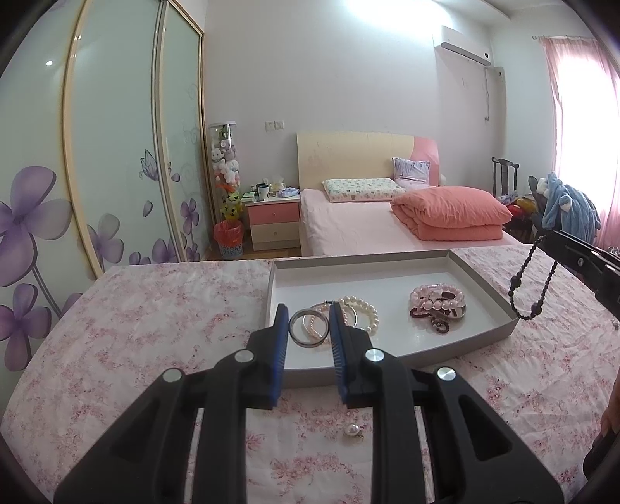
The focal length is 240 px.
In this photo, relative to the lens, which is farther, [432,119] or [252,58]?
[432,119]

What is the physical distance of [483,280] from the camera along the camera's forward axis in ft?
0.98

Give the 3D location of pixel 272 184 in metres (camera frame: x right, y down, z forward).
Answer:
(-0.340, -0.628, 2.108)

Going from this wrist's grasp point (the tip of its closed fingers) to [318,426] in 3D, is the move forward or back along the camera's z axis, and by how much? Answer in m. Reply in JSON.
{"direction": "forward", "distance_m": 0.041}

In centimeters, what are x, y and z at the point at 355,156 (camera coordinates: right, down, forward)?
(43.2, -91.2, 209.0)

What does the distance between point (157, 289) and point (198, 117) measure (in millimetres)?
2041

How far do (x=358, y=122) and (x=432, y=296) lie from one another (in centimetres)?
217.6

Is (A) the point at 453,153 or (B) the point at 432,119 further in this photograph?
(A) the point at 453,153

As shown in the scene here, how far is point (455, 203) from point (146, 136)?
5.997 feet

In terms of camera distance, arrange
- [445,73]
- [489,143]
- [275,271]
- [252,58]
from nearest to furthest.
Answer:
[275,271], [252,58], [445,73], [489,143]

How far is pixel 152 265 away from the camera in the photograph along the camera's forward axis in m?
0.44

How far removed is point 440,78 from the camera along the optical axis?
180.0cm

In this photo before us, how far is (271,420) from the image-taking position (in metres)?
0.18

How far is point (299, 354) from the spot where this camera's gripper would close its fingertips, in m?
0.14

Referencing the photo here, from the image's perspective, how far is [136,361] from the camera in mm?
218

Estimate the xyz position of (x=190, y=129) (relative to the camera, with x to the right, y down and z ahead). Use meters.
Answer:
(-0.995, -1.034, 1.629)

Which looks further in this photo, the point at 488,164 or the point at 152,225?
the point at 488,164

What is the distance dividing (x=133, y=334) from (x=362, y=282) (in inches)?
14.22

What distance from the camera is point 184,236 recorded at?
1.57m

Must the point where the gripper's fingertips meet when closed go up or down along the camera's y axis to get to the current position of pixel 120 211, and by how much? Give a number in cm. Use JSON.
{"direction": "up", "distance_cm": 23.2}

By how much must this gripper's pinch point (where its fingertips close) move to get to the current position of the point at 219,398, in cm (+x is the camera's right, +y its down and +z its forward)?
(-2.5, 0.6, -7.7)

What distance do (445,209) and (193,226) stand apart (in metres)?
1.79

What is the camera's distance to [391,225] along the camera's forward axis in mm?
1401

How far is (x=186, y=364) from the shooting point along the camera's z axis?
228 mm

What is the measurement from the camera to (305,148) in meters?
2.03

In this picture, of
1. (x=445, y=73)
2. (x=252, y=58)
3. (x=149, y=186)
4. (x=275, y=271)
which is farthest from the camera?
(x=445, y=73)

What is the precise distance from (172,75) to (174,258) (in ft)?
4.40
